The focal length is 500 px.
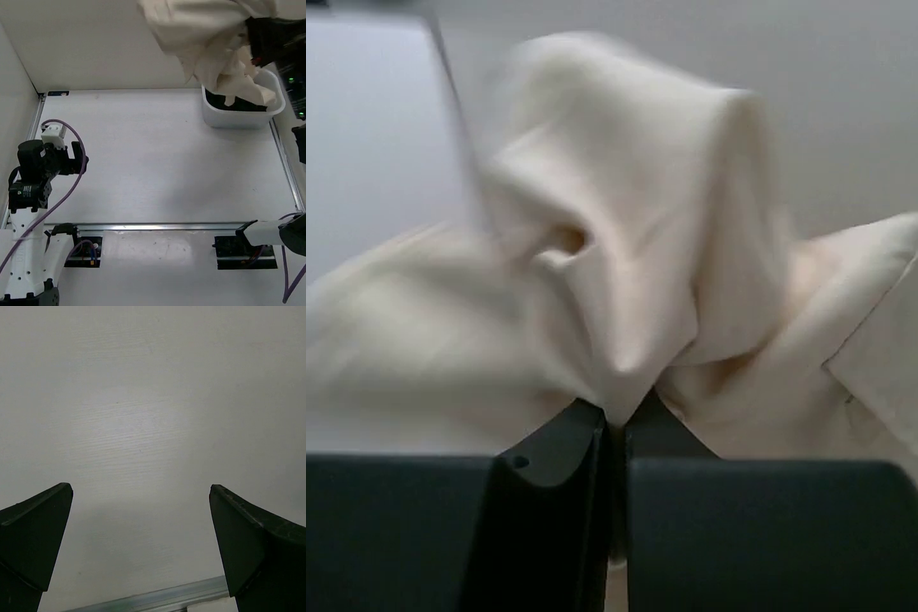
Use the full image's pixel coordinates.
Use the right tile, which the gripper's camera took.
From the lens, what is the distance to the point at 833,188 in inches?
21.88

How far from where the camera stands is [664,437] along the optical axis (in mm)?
86

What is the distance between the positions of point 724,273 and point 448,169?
0.54 metres

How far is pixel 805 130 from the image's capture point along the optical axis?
1.814ft

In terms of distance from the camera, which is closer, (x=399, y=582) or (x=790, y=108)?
(x=399, y=582)

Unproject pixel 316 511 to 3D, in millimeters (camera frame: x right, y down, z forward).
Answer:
(-19, 13, 32)

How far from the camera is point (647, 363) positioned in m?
0.11

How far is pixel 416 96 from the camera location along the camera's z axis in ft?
1.97

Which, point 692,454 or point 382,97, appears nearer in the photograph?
point 692,454

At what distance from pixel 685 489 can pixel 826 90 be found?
612 millimetres

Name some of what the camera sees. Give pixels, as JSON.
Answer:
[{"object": "trousers", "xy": [632, 243]}]

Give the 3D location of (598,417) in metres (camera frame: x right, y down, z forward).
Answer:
(-0.002, 0.022, 0.098)

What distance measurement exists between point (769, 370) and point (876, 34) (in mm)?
537

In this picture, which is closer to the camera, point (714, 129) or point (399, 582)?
point (399, 582)

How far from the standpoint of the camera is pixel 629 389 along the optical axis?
104mm

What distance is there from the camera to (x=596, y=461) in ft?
0.26

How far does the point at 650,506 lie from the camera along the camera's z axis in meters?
0.03

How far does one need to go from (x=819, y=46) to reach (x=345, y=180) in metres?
0.53
